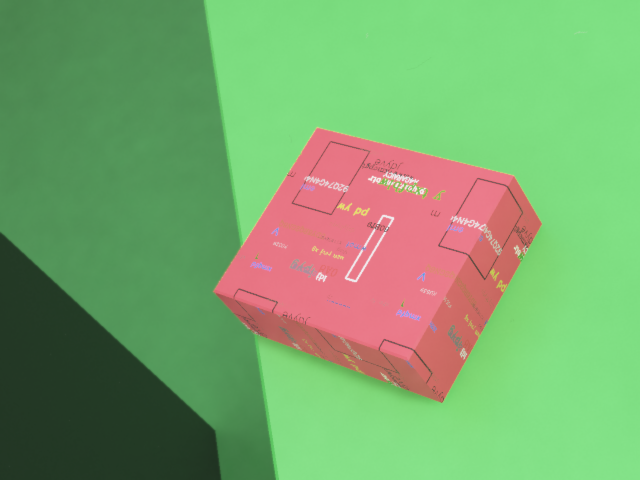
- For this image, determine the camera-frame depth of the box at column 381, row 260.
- approximately 53.4 cm
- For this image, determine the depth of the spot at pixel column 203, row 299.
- approximately 161.8 cm
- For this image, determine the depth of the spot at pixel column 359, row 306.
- approximately 52.7 cm
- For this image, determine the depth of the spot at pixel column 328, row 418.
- approximately 54.8 cm
